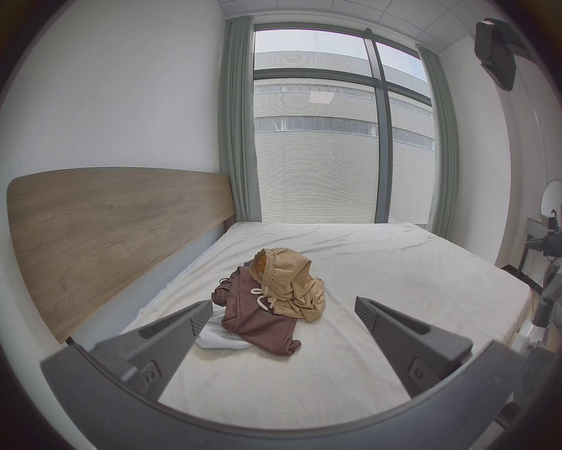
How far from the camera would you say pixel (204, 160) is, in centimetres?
107.7 centimetres

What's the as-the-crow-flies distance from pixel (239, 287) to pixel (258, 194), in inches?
44.5 inches

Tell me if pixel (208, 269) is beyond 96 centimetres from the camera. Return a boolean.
false

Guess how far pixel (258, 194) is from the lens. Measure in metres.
1.464 metres

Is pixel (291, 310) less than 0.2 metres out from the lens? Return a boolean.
false

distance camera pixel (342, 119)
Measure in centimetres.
136.0 centimetres

